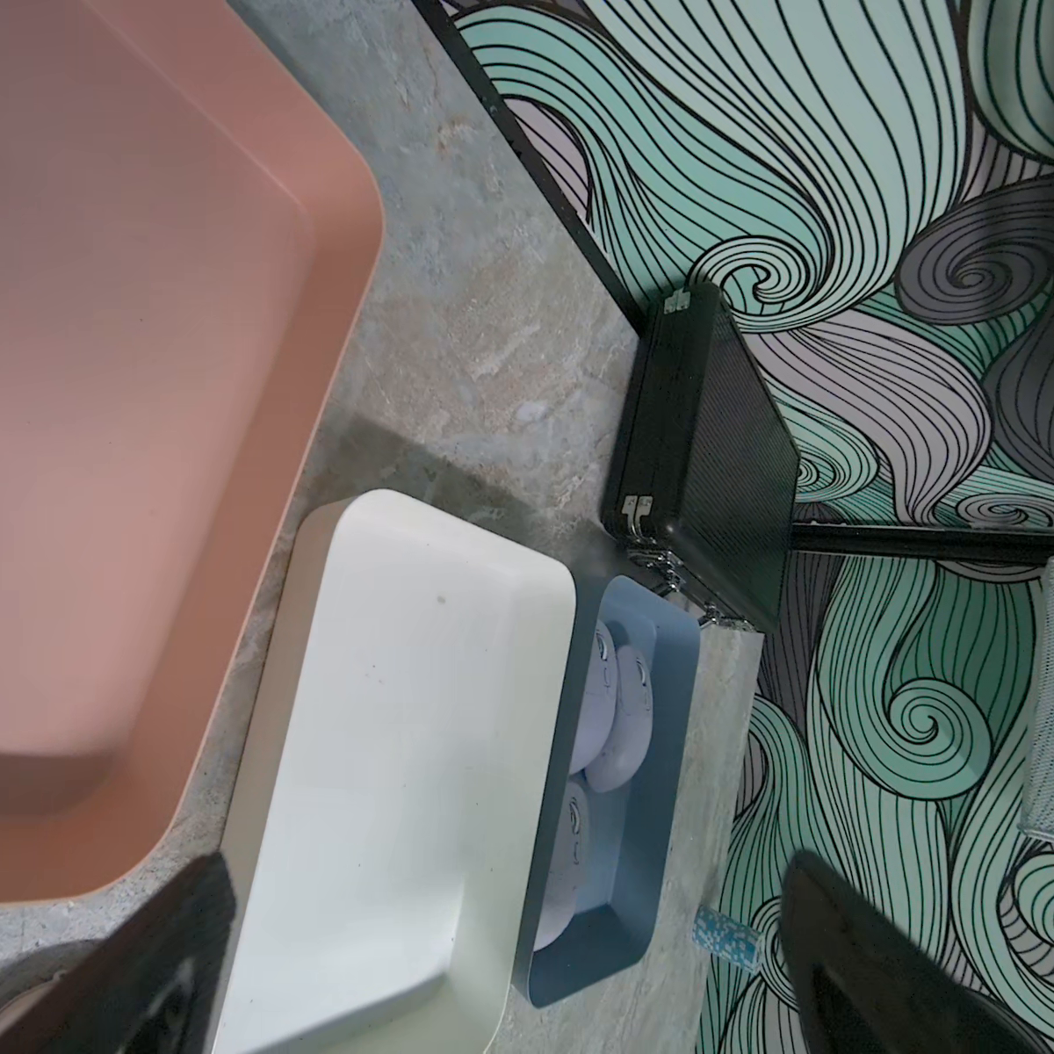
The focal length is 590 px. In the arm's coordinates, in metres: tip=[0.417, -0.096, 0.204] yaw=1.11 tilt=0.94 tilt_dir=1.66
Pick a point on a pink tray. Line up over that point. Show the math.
Pink tray: at (25, 250)
Where the gripper would land: (118, 672)
Error right in the image ≈ -0.025 m
Error up in the image ≈ 0.135 m
Image right, in the arm's axes = (cos(yaw), sin(yaw)) = (cos(1.11), sin(1.11)) = (0.445, 0.896)
Image up, in the arm's axes = (-sin(yaw), cos(yaw)) = (-0.896, 0.445)
Move = error right * image right + error up * image up = -0.025 * (0.445, 0.896) + 0.135 * (-0.896, 0.445) = (-0.132, 0.038) m
New position = tip + move = (0.417, -0.096) + (-0.132, 0.038) = (0.285, -0.058) m
Distance to move = sqrt((-0.132)^2 + 0.038^2) = 0.137 m
Lined up before moving (within 0.02 m)? 0.137 >= 0.02, so no
